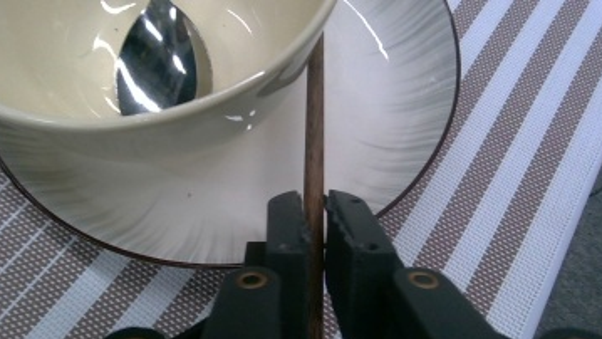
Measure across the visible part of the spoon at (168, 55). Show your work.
True size ~ 3.0 cm
Edge pixels: (118, 59), (207, 53)
Size in the image = sqrt((207 - 118)**2 + (59 - 53)**2) = 89 px
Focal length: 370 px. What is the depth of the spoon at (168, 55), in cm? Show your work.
Depth = focal length * true size / size in the image = 370 * 3.0 / 89 = 12.5 cm
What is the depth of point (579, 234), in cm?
86.1
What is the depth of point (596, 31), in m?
0.192
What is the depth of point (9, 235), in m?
0.140
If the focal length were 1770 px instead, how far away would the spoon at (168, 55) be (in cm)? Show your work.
Depth = focal length * true size / size in the image = 1770 * 3.0 / 89 = 59.7 cm
